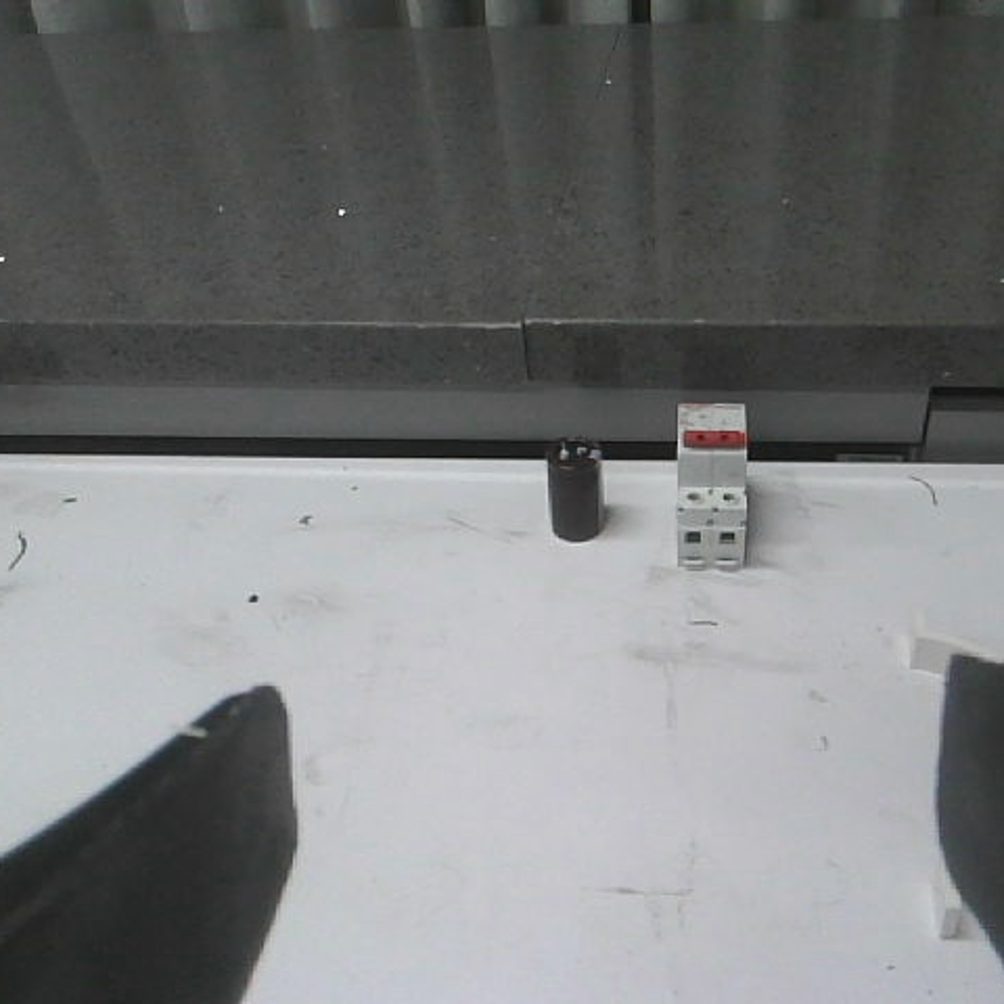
Prompt: The breaker — how long is it? (in cm) Answer in JSON.
Response: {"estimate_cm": 8.5}

